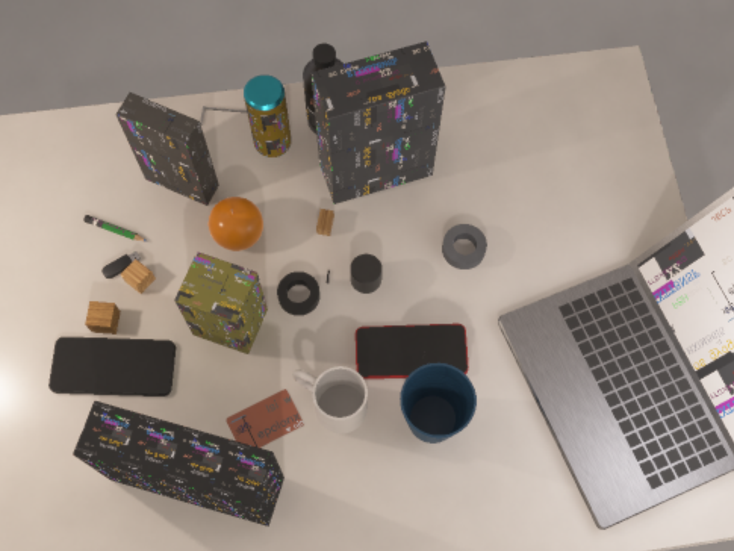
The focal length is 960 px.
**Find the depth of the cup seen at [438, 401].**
1.23 meters

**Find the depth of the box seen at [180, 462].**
1.04 meters

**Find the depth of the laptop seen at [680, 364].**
1.24 meters

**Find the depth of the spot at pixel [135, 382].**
1.23 meters

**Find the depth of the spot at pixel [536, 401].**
1.23 meters

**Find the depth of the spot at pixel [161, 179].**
1.32 meters

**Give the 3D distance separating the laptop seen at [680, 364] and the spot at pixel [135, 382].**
0.71 meters

